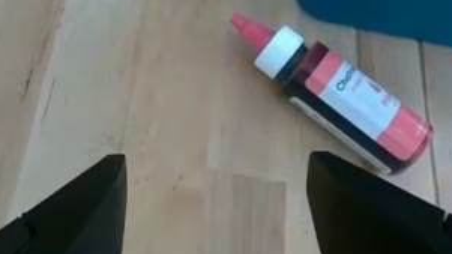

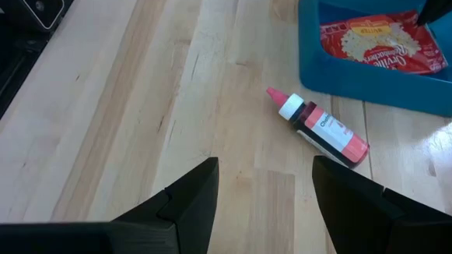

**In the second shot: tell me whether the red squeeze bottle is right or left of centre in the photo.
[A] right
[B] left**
A

